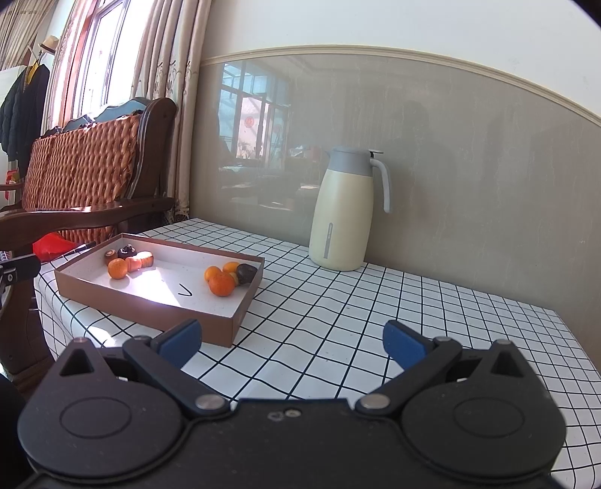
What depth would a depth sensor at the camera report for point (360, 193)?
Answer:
It's roughly 57.4 cm from the lens.
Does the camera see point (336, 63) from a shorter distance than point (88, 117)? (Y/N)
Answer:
Y
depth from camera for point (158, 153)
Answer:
I'd say 79.9 cm.
